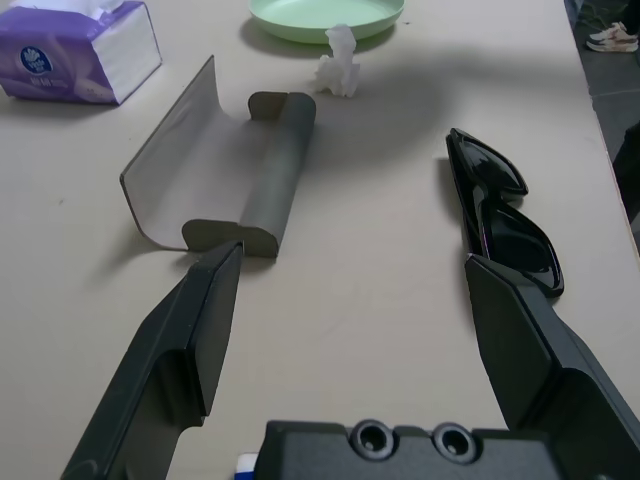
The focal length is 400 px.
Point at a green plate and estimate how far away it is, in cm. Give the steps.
Position in the image: (296, 27)
Opposite edges: (258, 22), (394, 22)
Span in pixels = 394 - 258 = 136 px
True span ≈ 15.3 cm
Depth = focal length · true span / span in pixels = 400 · 15.3 / 136 = 45.0 cm
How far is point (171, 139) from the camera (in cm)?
25.0
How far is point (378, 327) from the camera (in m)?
0.205
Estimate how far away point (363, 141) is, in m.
0.318
